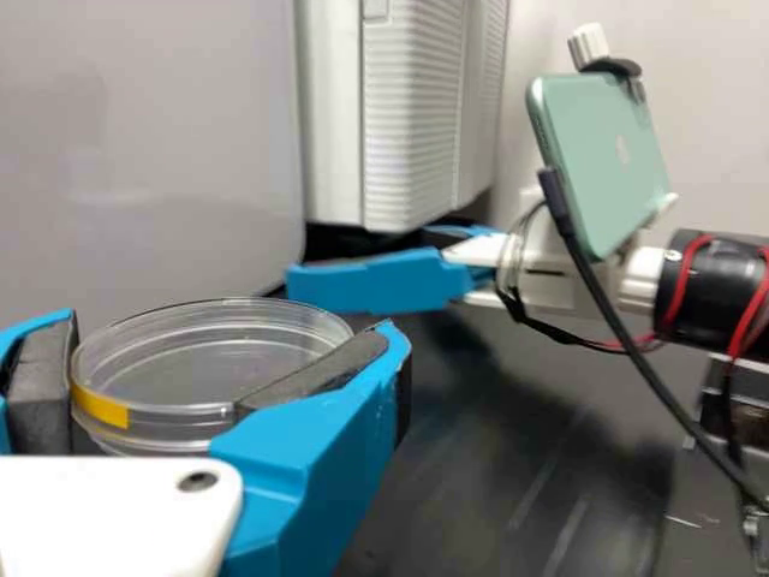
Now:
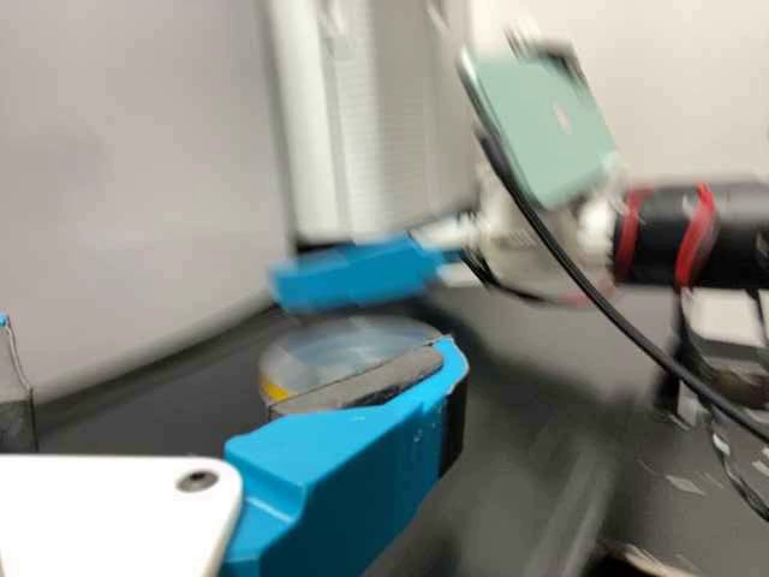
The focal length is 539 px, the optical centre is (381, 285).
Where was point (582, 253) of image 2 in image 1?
[621, 296]
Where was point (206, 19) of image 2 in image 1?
out of view
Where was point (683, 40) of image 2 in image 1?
[737, 46]
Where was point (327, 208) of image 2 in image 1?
[344, 197]
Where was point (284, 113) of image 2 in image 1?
[307, 89]
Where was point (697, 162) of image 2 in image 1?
[733, 178]
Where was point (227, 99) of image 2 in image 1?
[248, 72]
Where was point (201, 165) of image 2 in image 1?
[215, 145]
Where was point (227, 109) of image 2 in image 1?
[247, 84]
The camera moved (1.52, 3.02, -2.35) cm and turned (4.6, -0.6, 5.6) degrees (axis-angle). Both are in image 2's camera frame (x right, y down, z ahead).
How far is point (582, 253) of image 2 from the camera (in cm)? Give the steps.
Match in image 1: (621, 296)
Lens distortion: small
Without the rotation = (621, 296) rotated by (-4.6, 0.6, -5.6) degrees = (631, 316)
Disparity in y = 316 - 253 = 63 px
Pixels from centre = 316 - 285 = 31 px
Depth = (focal length × move down - pixels from centre × move ahead) / disparity = (539 × 3.02 - 31 × (-2.35)) / 63 = (1627.78 - (-72.85)) / 63 = 1700.63 / 63 = 27.0 cm
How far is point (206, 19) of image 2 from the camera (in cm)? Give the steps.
Match in image 1: out of view, so can't triangulate
Depth ≈ 35.0 cm
